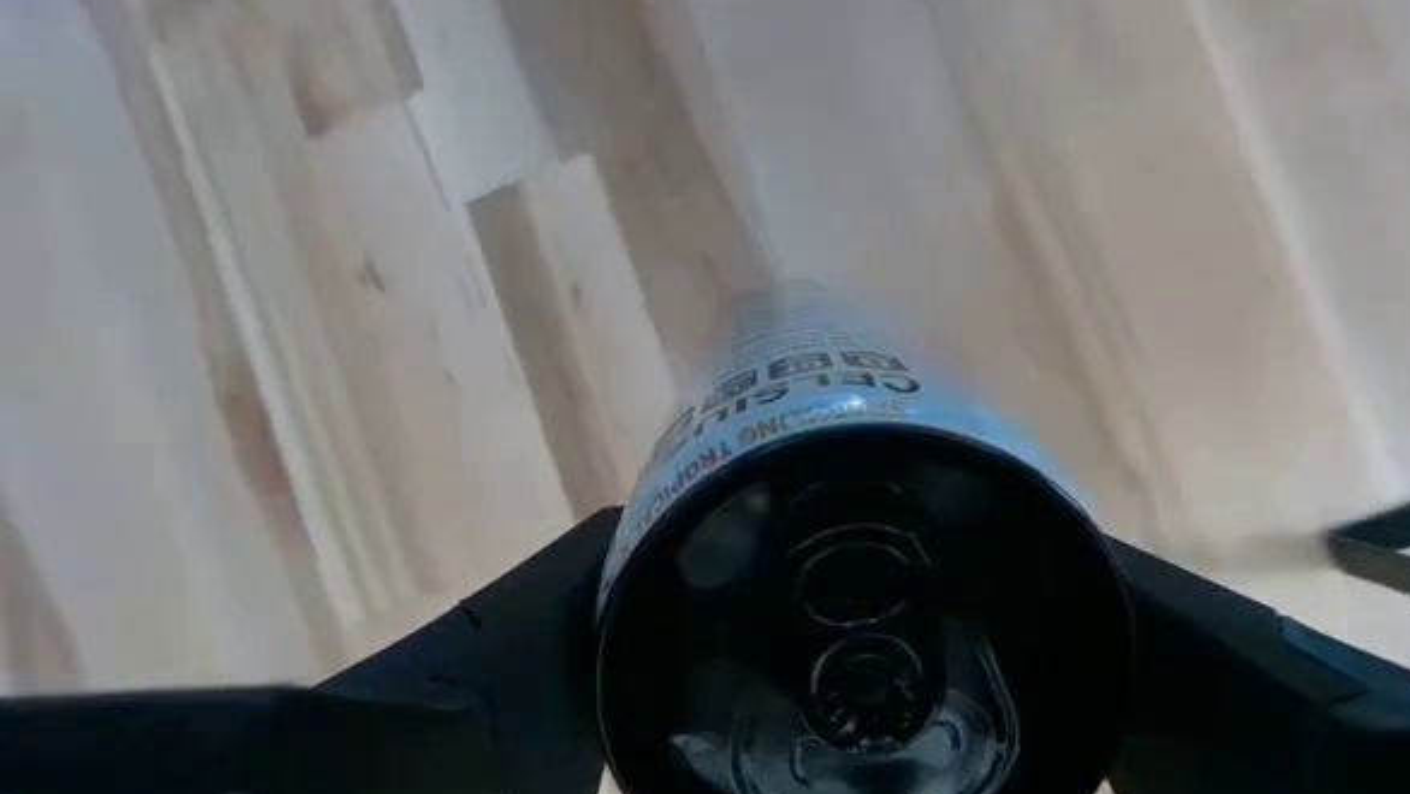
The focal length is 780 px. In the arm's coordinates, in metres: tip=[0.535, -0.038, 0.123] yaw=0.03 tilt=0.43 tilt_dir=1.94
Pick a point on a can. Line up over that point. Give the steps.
Can: pixel (869, 626)
Spot straight below the gripper: (858, 547)
Gap right in the image: about 0.003 m
Gap up in the image: about -0.003 m
Image right, in the arm's axes = (cos(yaw), sin(yaw)) = (cos(0.03), sin(0.03)) = (1.000, 0.030)
Image up, in the arm's axes = (-sin(yaw), cos(yaw)) = (-0.030, 1.000)
Move = gap right * image right + gap up * image up = 0.003 * (1.000, 0.030) + (-0.003) * (-0.030, 1.000) = (0.003, -0.003) m
Goal = tip + move = (0.535, -0.038) + (0.003, -0.003) = (0.538, -0.041) m
Distance to move = sqrt(0.003^2 + (-0.003)^2) = 0.004 m
Lined up to begin with (within 0.02 m)? 0.004 < 0.02, so yes
